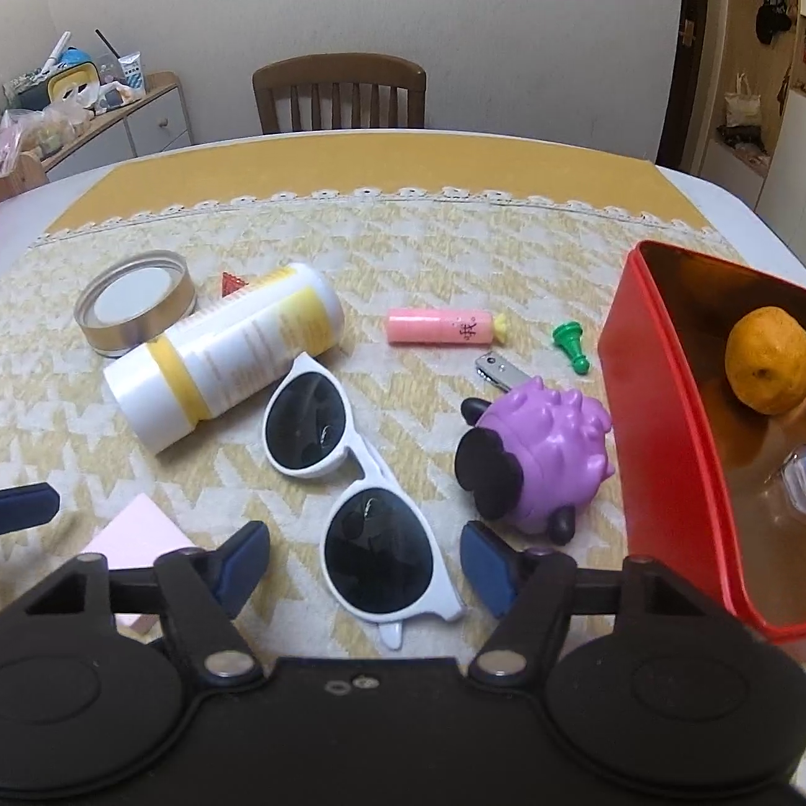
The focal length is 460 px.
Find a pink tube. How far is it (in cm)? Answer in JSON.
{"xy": [409, 325], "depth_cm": 22.1}
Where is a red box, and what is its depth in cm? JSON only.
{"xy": [674, 488], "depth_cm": 12.5}
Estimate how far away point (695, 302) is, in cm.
19.5
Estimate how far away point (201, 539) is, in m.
0.171
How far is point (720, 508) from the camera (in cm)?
9.9
